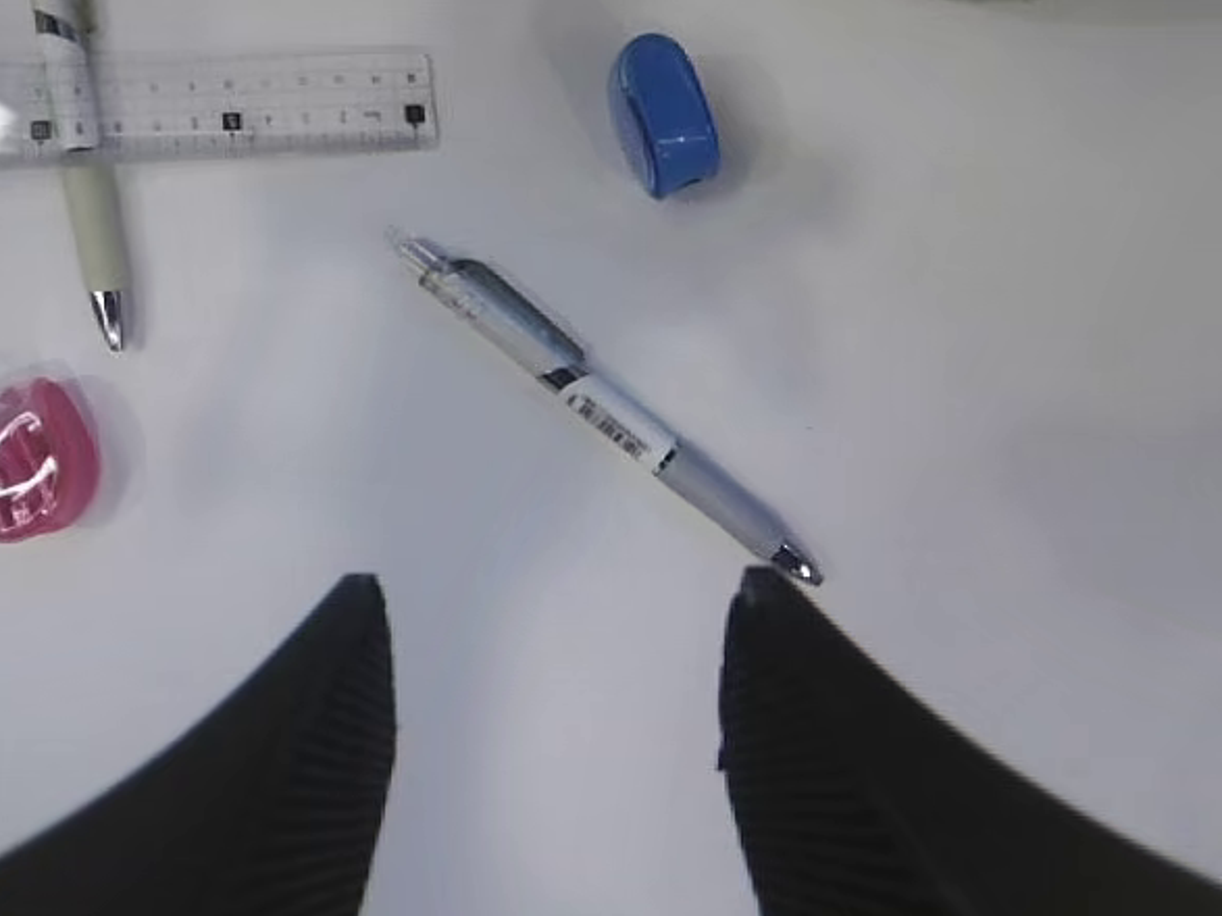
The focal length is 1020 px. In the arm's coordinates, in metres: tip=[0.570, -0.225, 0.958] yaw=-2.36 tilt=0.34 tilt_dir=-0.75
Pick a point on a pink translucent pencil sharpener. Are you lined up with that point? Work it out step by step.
Pink translucent pencil sharpener: pixel (11, 461)
Where the gripper would land: (547, 421)
Error right in the image ≈ -0.141 m
Error up in the image ≈ -0.007 m
Image right, in the arm's axes = (cos(yaw), sin(yaw)) = (cos(-2.36), sin(-2.36)) = (-0.710, -0.704)
Image up, in the arm's axes = (-sin(yaw), cos(yaw)) = (0.704, -0.710)
Move = error right × image right + error up × image up = -0.141 × (-0.710, -0.704) + (-0.007) × (0.704, -0.710) = (0.095, 0.104) m
New position = tip + move = (0.570, -0.225) + (0.095, 0.104) = (0.665, -0.121) m
Distance to move = √(0.095² + 0.104²) = 0.141 m
Lined up (within 0.02 m)? 0.141 ≥ 0.02, so no
